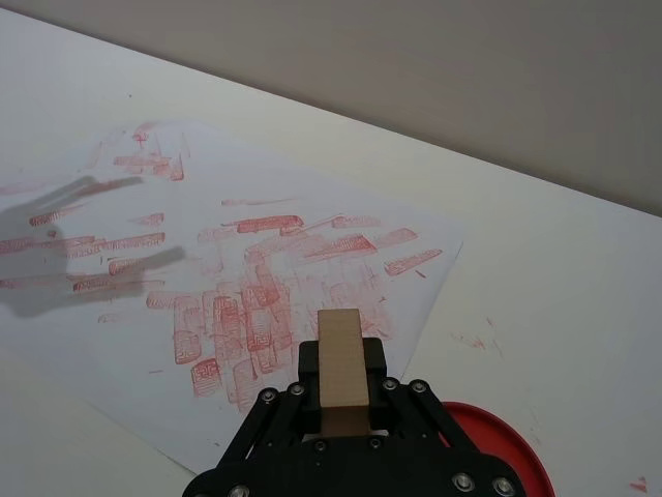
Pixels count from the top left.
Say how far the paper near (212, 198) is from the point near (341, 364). 170 mm
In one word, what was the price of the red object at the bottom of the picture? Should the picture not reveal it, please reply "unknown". Unknown
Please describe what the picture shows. The picture shows a black gripper holding a light brown block above a white surface, on which lie a sheet of white paper bearing red marks and a partly visible round red object, with a shadow falling on the left.
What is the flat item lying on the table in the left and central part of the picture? It is a sheet of white paper covered with red marks.
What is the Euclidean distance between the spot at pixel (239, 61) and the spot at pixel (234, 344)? 326 mm
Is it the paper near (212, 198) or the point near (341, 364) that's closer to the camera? The point near (341, 364)
